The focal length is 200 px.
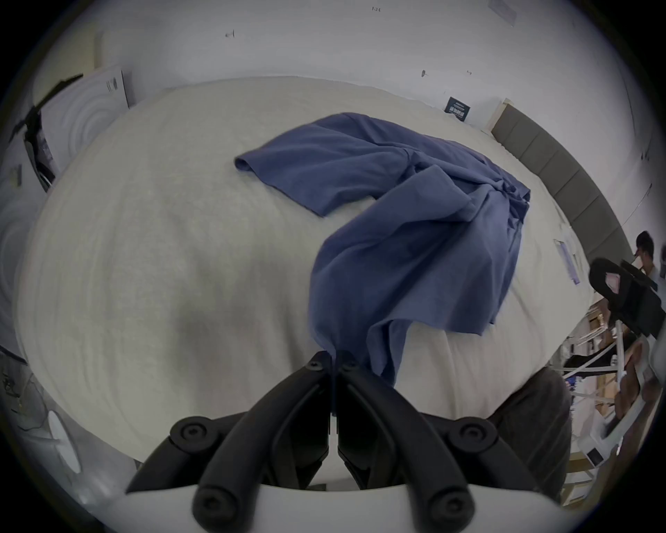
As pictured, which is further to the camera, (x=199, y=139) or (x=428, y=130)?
(x=428, y=130)

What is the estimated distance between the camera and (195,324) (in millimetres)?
107

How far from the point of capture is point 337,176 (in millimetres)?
176

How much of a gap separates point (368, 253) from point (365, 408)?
0.10m

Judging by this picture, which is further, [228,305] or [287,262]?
[287,262]

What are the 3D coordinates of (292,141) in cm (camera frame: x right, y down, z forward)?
(-4.6, -14.2, 19.0)

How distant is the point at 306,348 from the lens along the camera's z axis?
0.393 feet

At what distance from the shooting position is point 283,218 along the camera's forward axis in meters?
0.15

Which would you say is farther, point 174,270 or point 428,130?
point 428,130

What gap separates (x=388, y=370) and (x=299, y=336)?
6.9 centimetres

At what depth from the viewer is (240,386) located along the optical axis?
99 mm

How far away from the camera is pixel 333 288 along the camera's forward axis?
127 millimetres

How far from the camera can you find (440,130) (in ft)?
1.31

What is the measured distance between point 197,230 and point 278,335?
0.343ft

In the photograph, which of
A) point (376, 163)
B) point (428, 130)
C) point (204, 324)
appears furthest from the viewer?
point (428, 130)

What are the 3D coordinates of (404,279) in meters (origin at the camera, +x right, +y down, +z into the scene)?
(0.054, 0.010, 0.145)

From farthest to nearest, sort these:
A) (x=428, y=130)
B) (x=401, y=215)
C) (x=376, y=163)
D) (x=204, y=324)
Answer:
(x=428, y=130)
(x=376, y=163)
(x=401, y=215)
(x=204, y=324)

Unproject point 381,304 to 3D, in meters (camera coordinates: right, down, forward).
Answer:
(0.034, 0.026, 0.135)

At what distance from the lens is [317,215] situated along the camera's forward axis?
0.16 meters

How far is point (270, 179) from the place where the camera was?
17.0 centimetres

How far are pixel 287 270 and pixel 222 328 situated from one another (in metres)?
0.06

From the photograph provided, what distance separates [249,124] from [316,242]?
0.748ft

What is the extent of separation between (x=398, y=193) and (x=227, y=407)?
19.2 cm
